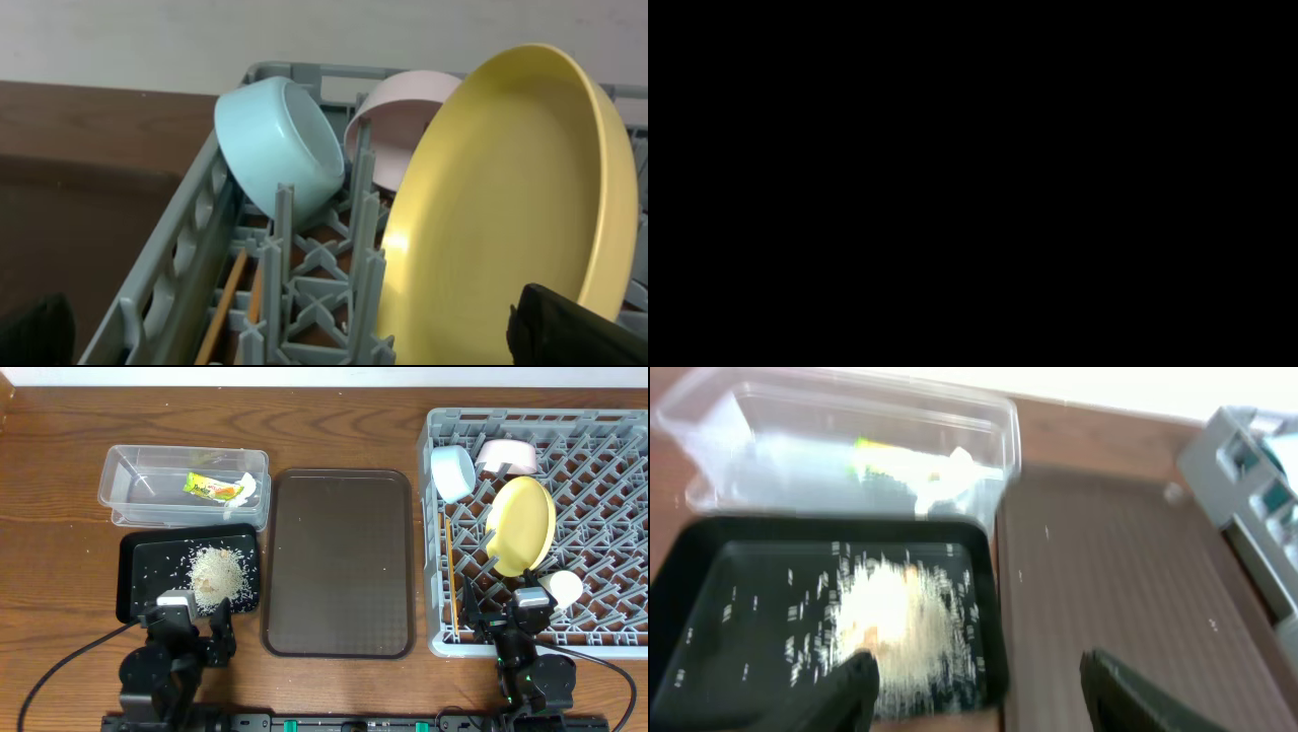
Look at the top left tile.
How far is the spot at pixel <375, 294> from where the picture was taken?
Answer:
Around 9 in.
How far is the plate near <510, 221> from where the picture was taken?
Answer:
Around 9 in.
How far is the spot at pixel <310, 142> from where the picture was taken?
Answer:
Around 13 in.
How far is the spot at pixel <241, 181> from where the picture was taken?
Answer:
Around 12 in.
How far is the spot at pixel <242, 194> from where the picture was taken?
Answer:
Around 14 in.
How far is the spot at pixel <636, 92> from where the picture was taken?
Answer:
Around 18 in.
